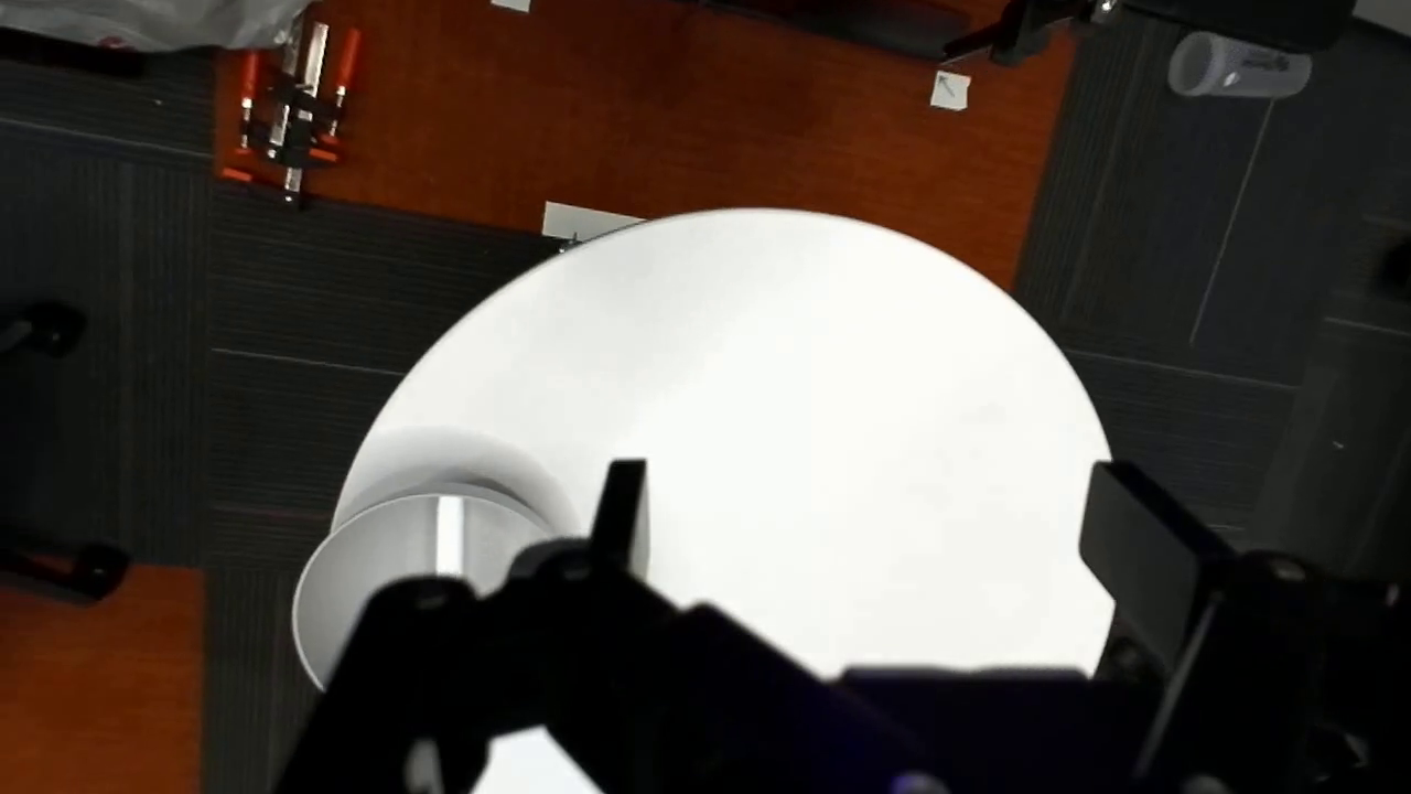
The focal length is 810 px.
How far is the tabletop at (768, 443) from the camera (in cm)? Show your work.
Real size: about 54.3 cm
Endpoints: (357, 452), (1105, 436)
Apparent size = sqrt((1105 - 357)^2 + (452 - 436)^2) = 748 px
Depth = focal length * real size / apparent size = 810 * 54.3 / 748 = 58.8 cm
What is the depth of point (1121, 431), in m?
1.522
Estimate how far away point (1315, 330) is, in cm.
153.0
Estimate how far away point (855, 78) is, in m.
1.218
